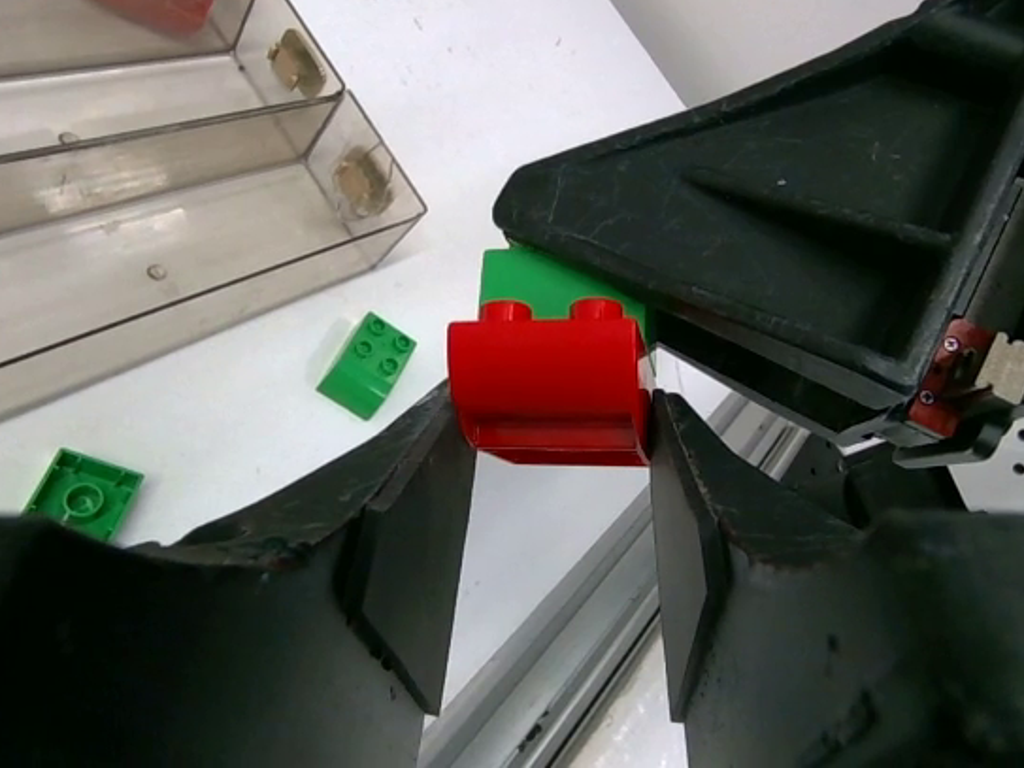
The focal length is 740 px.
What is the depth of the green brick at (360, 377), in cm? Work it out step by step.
Real size ≈ 4.9 cm
Edge pixels: (343, 405), (393, 327)
Size in the image = sqrt((393 - 343)^2 + (405 - 327)^2) = 93 px
Depth = focal length * real size / size in the image = 740 * 4.9 / 93 = 39.0 cm
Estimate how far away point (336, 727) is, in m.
0.074
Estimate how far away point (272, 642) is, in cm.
5.6
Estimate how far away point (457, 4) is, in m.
0.595
